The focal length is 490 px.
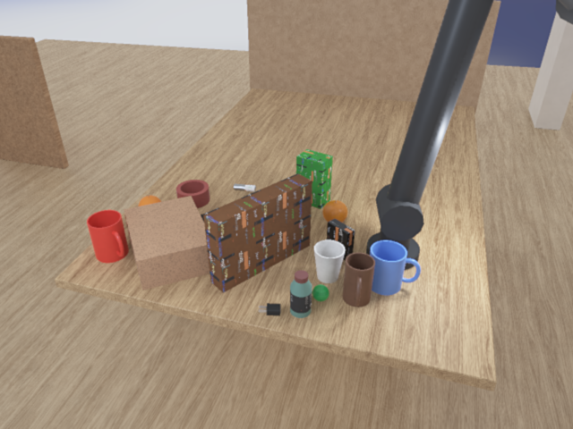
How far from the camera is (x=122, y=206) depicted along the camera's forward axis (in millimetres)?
2762

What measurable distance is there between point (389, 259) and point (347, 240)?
11.3 cm

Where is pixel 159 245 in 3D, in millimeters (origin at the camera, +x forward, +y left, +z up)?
(1174, 311, -76)

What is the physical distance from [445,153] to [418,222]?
73.0 centimetres

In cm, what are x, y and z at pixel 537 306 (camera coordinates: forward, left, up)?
(211.9, -105.4, -38.7)

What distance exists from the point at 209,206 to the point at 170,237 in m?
0.310

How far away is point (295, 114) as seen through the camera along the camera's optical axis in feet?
6.997

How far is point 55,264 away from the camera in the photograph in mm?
2318

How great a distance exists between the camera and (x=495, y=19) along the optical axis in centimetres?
199.6

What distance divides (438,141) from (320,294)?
0.429 metres

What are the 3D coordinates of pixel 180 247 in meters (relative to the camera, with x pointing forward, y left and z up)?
(1.169, 0.259, -0.080)

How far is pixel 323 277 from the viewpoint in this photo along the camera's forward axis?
119.3 cm

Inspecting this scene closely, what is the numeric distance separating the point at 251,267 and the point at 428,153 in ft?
1.616

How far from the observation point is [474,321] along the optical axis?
110.4 cm

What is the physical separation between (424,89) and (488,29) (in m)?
1.216

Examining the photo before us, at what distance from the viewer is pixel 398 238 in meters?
1.200

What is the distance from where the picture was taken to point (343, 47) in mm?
2210

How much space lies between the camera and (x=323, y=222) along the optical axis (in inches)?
56.28
